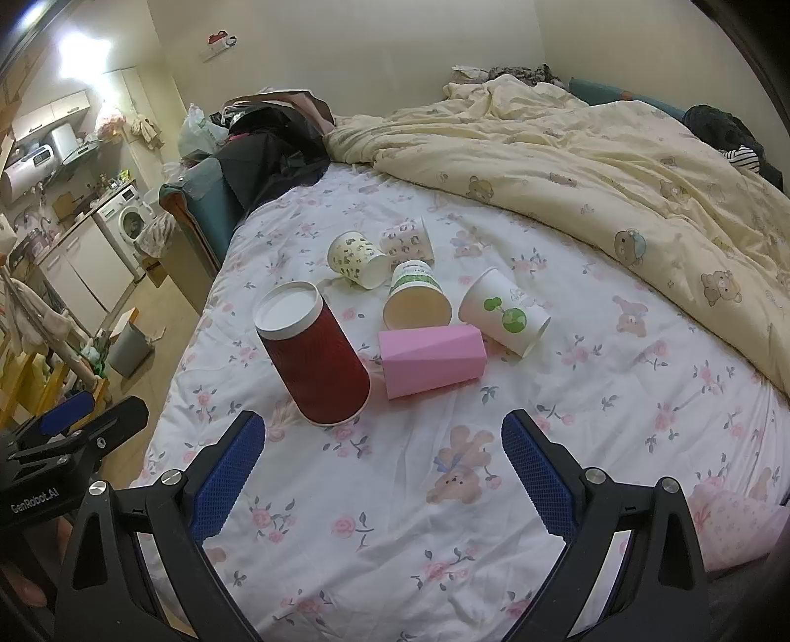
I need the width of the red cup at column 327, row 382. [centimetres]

6.5 cm.

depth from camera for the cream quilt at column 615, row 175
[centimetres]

39.8 cm.

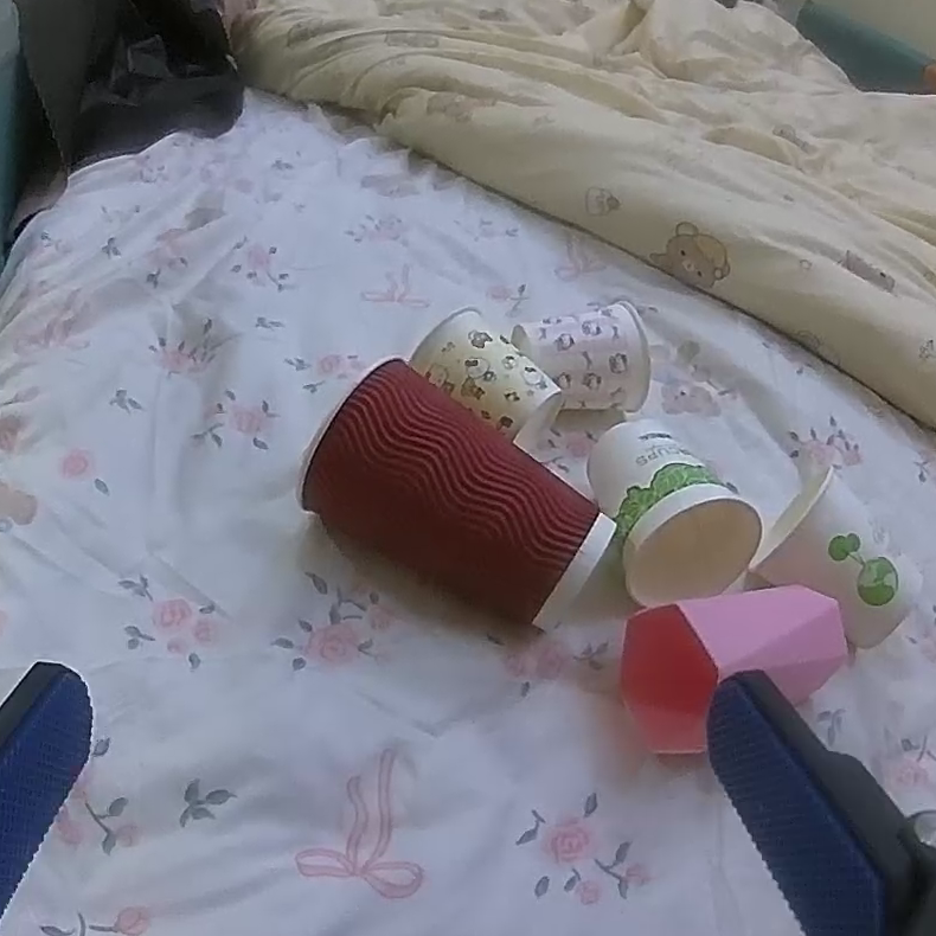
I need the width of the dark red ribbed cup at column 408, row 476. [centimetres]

7.1 cm.

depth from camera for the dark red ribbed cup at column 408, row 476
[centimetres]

30.6 cm.

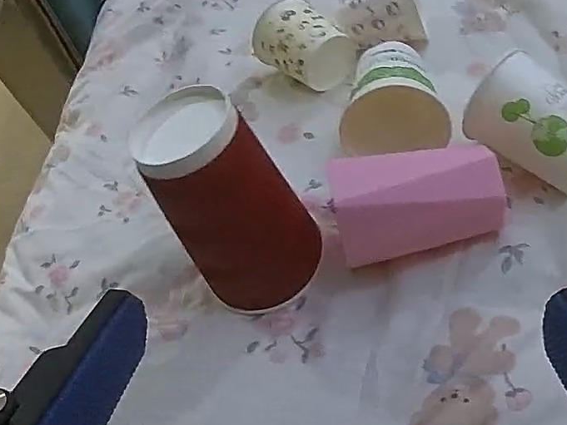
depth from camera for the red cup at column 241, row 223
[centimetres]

26.3 cm.

